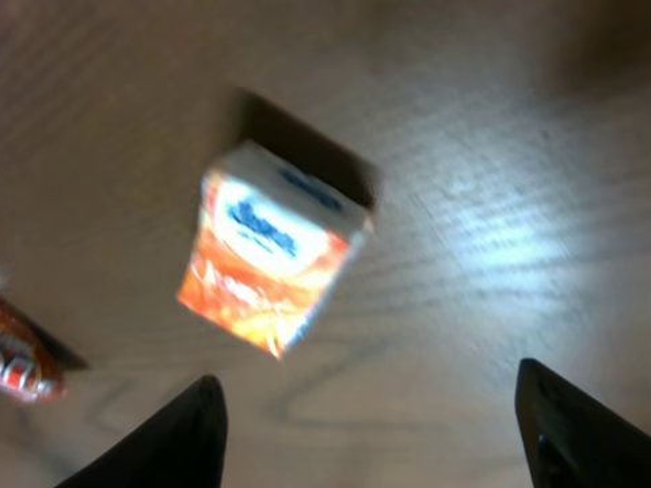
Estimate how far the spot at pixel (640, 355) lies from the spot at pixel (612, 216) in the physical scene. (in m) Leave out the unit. 0.06
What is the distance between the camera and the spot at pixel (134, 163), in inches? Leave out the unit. 7
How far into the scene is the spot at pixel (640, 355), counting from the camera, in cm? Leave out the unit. 15
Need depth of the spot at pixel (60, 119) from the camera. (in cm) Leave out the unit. 19
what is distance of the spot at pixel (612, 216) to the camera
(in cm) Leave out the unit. 13
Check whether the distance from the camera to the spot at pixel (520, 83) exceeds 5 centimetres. Yes.
